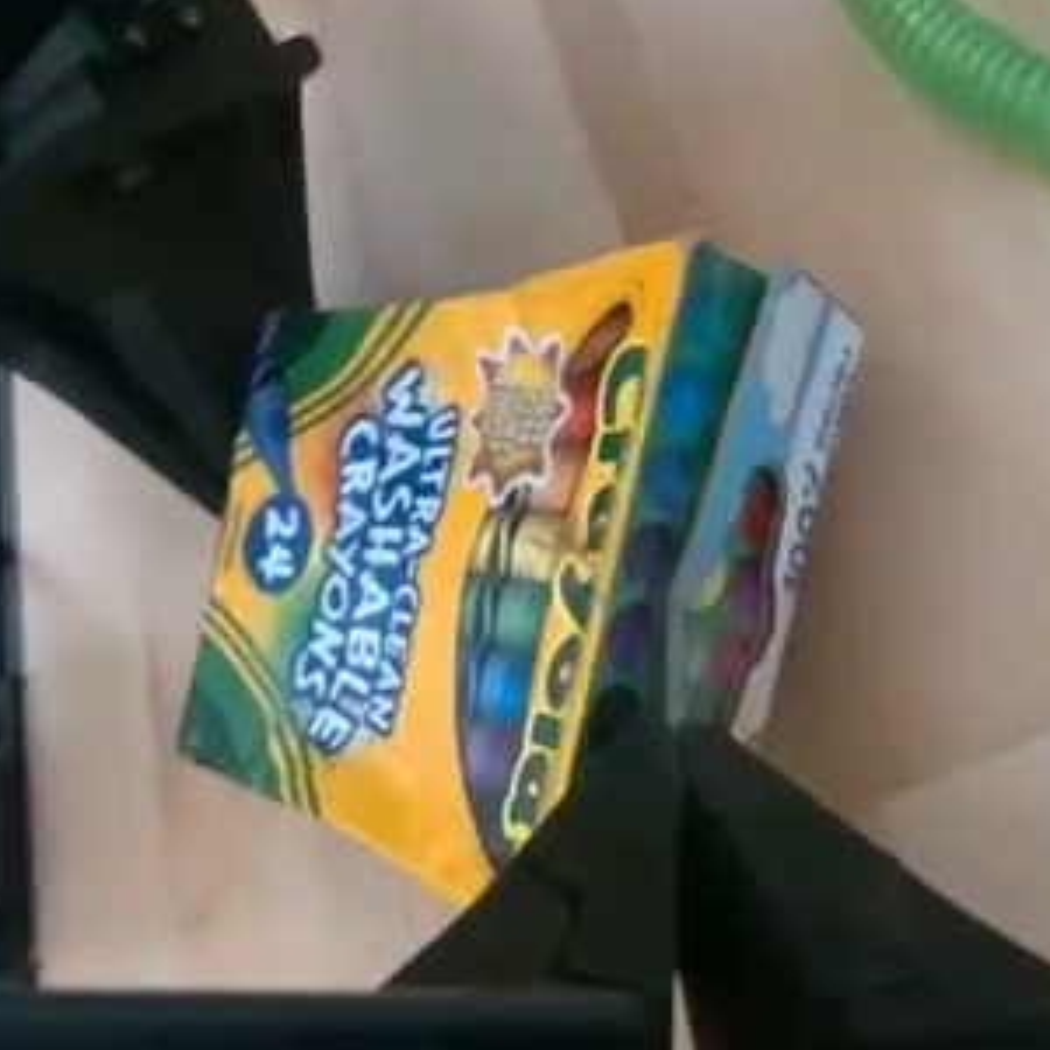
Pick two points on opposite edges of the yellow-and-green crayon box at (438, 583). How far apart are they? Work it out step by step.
True span: about 6.7 cm
Opposite edges: (367, 839), (522, 286)
Span in the image = sqrt((522 - 367)^2 + (839 - 286)^2) = 574 px
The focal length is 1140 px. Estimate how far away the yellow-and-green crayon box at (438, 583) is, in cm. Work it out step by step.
Distance = focal length * true span / span in the image = 1140 * 6.7 / 574 = 13.3 cm
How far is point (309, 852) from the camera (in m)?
0.19
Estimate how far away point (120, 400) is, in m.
0.18
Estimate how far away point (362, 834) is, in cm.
13.5
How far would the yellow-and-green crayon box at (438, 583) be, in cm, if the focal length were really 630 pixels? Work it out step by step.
Distance = focal length * true span / span in the image = 630 * 6.7 / 574 = 7.4 cm
